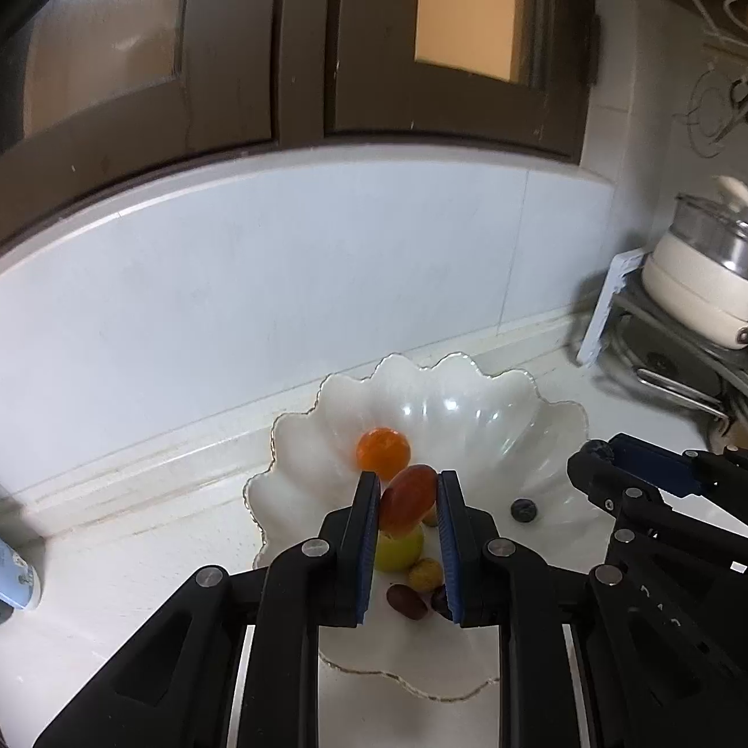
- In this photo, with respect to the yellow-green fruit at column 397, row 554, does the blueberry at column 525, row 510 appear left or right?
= right
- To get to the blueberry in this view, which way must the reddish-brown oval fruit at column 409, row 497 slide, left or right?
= right
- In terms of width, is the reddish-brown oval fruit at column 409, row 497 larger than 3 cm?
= no
